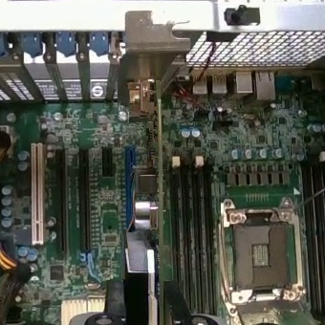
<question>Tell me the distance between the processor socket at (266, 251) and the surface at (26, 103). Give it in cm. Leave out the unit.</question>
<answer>25.6</answer>
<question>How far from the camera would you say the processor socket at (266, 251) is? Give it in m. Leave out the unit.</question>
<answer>0.358</answer>
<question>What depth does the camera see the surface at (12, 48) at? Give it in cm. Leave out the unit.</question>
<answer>21.8</answer>
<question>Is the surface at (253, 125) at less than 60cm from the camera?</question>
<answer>yes</answer>
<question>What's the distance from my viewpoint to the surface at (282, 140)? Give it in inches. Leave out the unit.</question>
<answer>14.5</answer>
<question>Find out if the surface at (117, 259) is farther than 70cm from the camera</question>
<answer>no</answer>
